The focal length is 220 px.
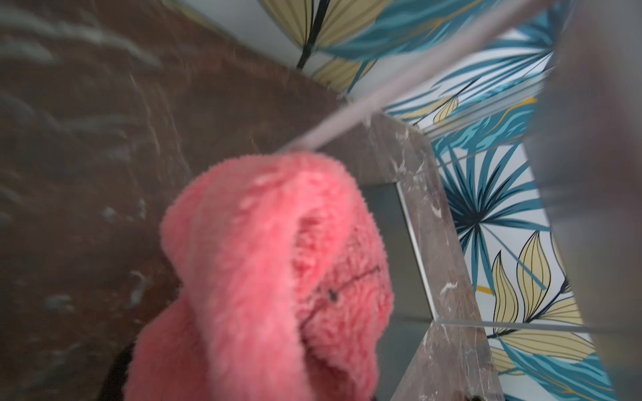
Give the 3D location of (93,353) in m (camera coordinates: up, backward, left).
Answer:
(-0.061, -0.096, 0.097)

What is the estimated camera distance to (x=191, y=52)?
0.163 metres

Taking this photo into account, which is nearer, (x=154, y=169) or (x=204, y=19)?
(x=154, y=169)

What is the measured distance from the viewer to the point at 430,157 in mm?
593

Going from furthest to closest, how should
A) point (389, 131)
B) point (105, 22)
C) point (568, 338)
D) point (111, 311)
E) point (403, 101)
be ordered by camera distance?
point (568, 338), point (403, 101), point (389, 131), point (105, 22), point (111, 311)

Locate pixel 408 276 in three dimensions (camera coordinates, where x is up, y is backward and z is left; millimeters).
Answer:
(-106, -332, -131)

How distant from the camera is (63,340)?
0.298ft

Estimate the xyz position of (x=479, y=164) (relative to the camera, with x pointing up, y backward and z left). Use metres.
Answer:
(0.093, -0.626, -0.443)

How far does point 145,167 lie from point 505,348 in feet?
2.880

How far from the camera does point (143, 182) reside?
12.3cm

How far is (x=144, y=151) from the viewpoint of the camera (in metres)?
0.127

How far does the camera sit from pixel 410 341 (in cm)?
28.8

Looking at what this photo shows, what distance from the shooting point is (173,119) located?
0.143 m

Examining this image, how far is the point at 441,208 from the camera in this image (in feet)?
1.827

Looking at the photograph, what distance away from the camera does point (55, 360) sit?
88 millimetres

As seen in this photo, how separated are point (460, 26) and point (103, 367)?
0.449m

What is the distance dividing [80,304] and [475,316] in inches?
27.51

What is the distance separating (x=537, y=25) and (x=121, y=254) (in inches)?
22.33

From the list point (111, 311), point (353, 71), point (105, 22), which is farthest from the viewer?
point (353, 71)

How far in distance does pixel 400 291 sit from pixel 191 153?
287 millimetres

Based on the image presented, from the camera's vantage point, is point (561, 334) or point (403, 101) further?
point (561, 334)

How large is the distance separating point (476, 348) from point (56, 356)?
0.659 metres

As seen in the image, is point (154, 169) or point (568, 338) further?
point (568, 338)
